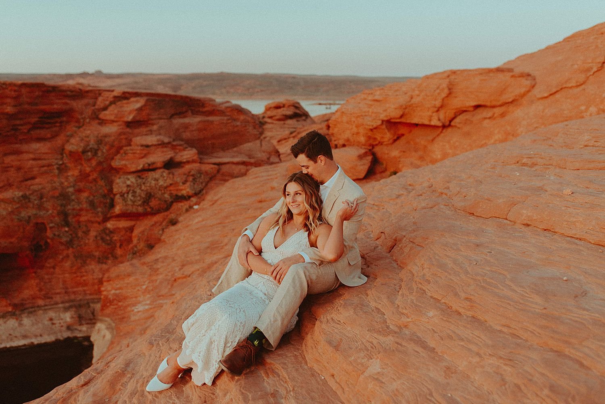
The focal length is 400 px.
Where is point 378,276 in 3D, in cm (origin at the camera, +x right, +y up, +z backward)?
(83, -82, -445)

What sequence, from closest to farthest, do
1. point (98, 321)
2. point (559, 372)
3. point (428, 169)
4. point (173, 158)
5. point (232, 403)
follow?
point (559, 372)
point (232, 403)
point (428, 169)
point (98, 321)
point (173, 158)

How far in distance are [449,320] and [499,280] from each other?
656mm

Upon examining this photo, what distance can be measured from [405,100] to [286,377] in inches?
439

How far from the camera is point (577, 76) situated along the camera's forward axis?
385 inches

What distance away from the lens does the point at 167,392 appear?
12.5ft

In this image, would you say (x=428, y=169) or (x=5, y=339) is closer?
(x=428, y=169)

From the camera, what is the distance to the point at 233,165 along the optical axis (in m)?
15.6

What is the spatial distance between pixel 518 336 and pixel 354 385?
1.21m

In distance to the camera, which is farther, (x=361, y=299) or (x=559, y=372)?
(x=361, y=299)

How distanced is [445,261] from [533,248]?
33.0 inches

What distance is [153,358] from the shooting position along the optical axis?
15.7 ft

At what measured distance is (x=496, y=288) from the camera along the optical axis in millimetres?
3320

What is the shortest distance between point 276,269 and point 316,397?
46.7 inches

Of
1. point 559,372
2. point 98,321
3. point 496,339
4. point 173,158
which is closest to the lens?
point 559,372

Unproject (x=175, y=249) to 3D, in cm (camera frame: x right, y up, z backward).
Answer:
(-368, -138, -1171)

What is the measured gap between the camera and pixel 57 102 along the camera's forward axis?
46.4 ft

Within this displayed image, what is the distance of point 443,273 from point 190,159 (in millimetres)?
12689

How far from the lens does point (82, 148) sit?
1409cm

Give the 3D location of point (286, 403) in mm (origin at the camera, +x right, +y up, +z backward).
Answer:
(-128, -1582, -3166)

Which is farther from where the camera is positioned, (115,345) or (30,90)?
(30,90)

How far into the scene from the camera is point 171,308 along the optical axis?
7164 mm

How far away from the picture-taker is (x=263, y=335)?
361cm
